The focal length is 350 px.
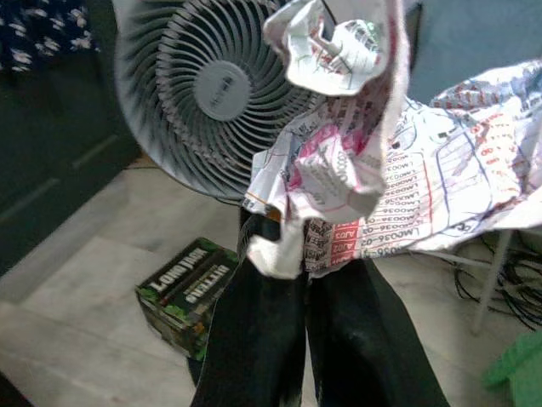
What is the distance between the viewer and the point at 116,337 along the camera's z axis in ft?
2.809

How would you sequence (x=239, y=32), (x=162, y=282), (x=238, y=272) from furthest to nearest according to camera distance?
(x=162, y=282) > (x=239, y=32) > (x=238, y=272)

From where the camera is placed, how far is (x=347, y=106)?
64 mm

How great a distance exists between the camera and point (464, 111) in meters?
0.077

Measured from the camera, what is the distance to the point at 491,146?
0.227ft

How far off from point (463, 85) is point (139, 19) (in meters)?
0.362

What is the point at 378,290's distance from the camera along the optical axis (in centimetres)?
6.3

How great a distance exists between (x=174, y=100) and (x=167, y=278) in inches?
21.07

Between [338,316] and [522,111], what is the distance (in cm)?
5.6

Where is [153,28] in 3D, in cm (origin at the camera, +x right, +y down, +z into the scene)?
(-12.3, -18.4, 36.1)

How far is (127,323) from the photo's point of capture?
2.887 feet

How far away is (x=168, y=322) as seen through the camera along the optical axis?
76.1 centimetres

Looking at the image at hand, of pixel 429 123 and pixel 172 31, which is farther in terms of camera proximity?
pixel 172 31

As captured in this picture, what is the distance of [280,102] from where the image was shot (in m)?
0.366

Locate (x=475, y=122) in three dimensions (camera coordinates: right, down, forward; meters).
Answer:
(0.043, -0.017, 0.074)

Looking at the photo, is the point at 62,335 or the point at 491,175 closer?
the point at 491,175

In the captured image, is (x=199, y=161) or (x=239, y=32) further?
(x=199, y=161)

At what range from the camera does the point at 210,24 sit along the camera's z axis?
351mm

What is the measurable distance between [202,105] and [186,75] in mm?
37

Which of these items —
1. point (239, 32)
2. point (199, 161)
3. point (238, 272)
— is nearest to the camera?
point (238, 272)

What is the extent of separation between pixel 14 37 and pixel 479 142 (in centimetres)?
97.2

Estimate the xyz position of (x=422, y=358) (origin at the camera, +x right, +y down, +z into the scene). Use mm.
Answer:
(26, 27, 60)

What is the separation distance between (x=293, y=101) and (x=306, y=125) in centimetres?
30.7
